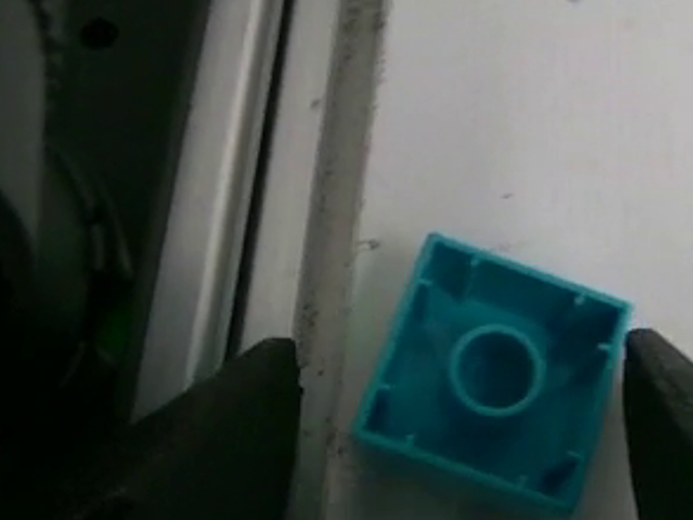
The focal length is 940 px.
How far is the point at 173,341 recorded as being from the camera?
0.155 meters

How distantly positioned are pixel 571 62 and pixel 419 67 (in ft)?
0.096

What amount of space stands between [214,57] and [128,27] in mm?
15

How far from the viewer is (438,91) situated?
173 mm

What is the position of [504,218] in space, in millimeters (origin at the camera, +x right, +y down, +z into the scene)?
(28, -7, 164)

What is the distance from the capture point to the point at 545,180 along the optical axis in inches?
6.54

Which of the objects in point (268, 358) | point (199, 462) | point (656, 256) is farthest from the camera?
point (656, 256)

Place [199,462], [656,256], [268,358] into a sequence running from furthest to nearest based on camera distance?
[656,256], [268,358], [199,462]

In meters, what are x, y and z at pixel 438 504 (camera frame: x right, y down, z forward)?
(0.015, 0.038, 0.146)

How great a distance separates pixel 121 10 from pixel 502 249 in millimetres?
79

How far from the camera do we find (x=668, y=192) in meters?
0.164

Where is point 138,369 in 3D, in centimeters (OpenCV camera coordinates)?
(-3.1, 1.7, 15.1)

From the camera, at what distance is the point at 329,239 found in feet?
0.545

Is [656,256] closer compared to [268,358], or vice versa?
[268,358]

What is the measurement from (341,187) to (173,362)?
4.2cm

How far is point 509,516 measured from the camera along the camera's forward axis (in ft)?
0.477

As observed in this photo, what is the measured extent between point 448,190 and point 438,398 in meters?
0.041

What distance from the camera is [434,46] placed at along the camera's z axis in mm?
177

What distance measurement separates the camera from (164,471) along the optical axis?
9.6 centimetres

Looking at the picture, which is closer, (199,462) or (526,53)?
(199,462)

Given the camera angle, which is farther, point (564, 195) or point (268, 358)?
point (564, 195)

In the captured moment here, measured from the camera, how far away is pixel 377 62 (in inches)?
6.95

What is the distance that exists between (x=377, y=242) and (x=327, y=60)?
0.039 meters
